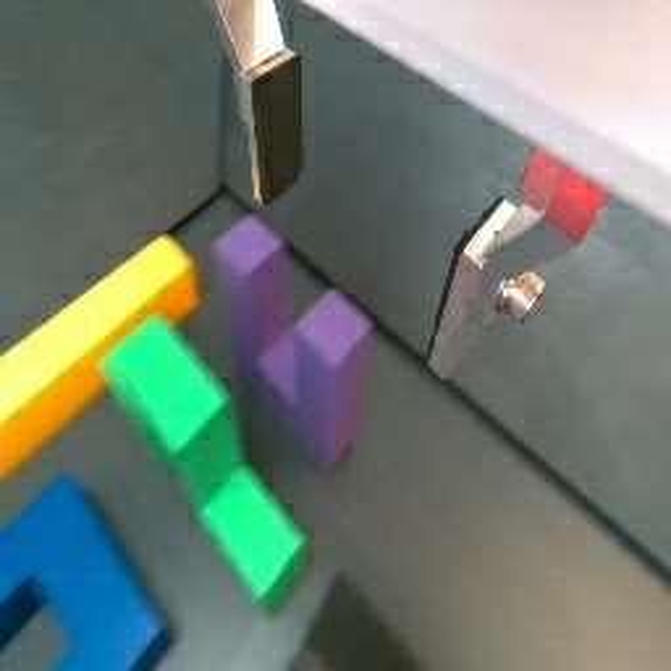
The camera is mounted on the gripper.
Find the distance between the spot at (397, 460) and the camera. In m, please.
Answer: 0.298 meters
At what distance from the camera does the spot at (114, 237) appear? In m, please.
Answer: 0.362 meters
How much further from the lens than the spot at (124, 627) is the spot at (242, 307)? In m, please.
Answer: 0.050 meters
What's the depth of the spot at (598, 522) in this frame? In m, please.
Answer: 0.283 meters
